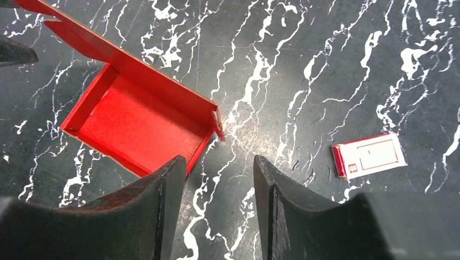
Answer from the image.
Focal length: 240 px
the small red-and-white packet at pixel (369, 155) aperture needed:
3.8cm
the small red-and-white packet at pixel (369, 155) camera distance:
25.6cm
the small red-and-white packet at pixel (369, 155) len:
7.3cm
